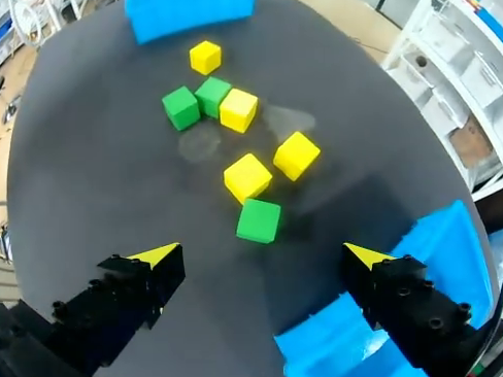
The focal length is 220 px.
1. Teleop here, how wide is the green cube at (259, 216) so I can set the jaws?
(A) 20 millimetres
(B) 30 millimetres
B
2. How far back from the lens is the green cube at (259, 216)?
(A) 58 millimetres
(B) 167 millimetres
(C) 98 millimetres
B
